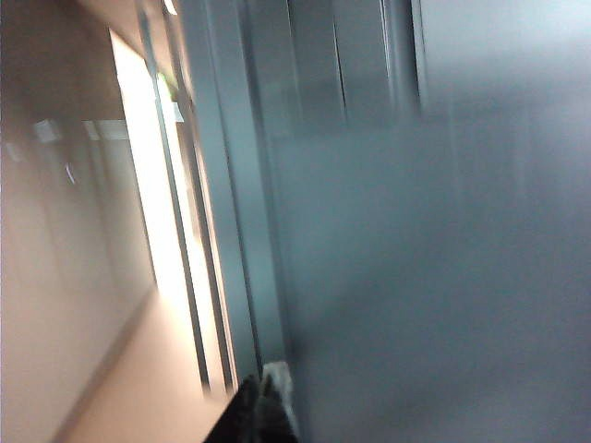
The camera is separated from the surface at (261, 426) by 7.7 centimeters.
